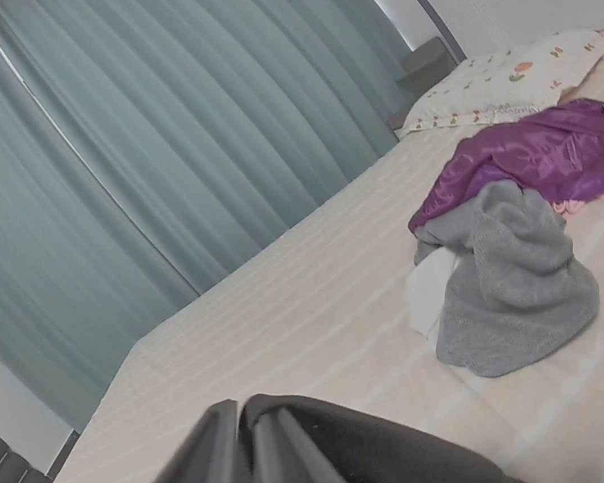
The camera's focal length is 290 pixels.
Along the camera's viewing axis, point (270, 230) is 4.8 feet out.
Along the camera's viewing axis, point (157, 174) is 4.2 feet out.
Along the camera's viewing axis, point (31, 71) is 3.3 feet out.
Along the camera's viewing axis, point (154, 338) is 3.5 feet out.
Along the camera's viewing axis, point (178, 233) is 4.5 feet out.
